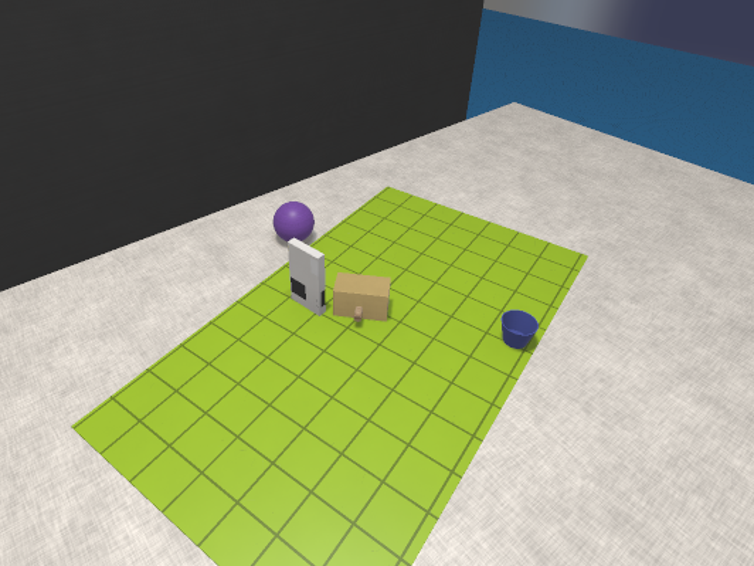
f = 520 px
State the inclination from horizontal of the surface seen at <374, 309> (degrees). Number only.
90
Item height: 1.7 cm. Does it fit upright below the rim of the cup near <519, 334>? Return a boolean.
True
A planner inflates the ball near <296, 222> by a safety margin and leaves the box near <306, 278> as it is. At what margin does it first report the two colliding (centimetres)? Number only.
10.4
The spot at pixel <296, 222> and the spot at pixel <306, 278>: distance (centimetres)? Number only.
14.3
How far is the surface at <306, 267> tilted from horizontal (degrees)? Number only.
90
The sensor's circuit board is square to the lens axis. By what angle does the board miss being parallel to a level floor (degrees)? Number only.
50
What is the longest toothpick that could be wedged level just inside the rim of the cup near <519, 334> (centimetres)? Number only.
4.3
